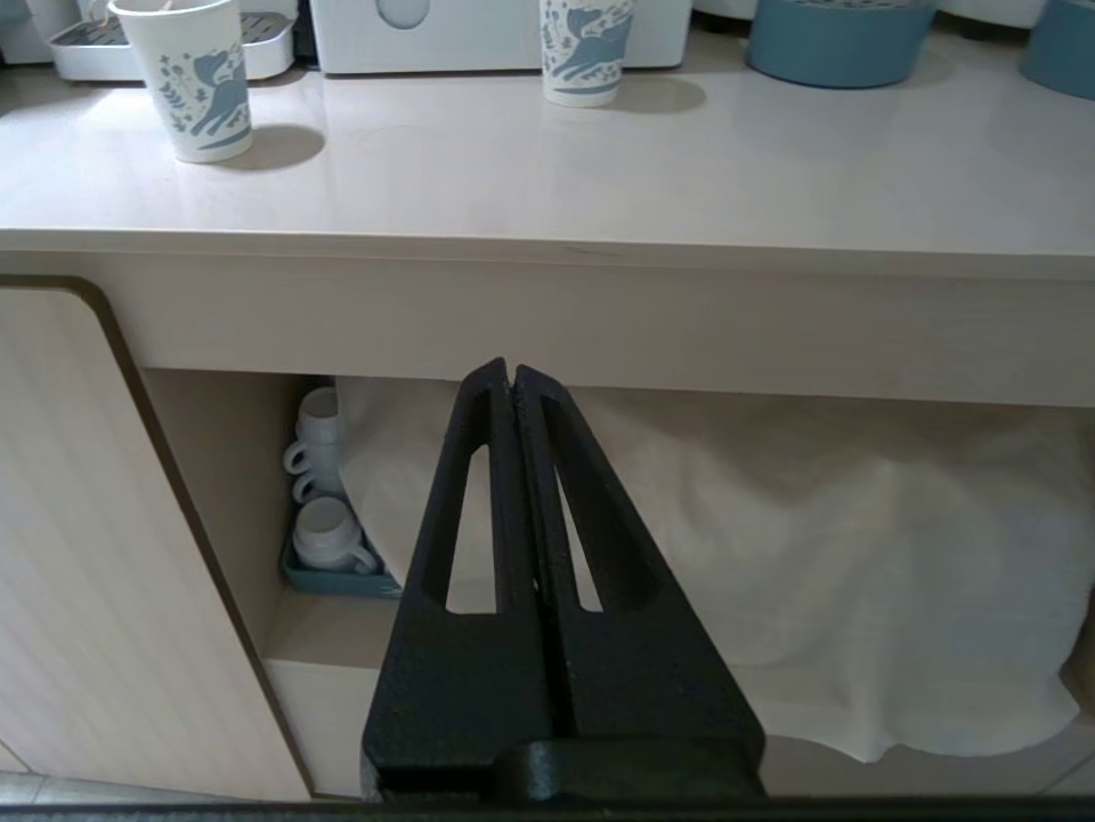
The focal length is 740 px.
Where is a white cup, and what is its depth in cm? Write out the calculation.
Pixel: (332, 549)
Opposite edges: (308, 502), (343, 570)
Size in pixels = √((343 - 308)² + (570 - 502)²) = 76 px
True size ≈ 8.1 cm
Depth = focal length × true size / size in pixels = 740 × 8.1 / 76 = 78.9 cm
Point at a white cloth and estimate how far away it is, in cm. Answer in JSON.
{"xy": [874, 526], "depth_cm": 64.5}
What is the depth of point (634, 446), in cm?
67.6
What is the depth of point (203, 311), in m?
0.452
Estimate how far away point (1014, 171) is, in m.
0.431
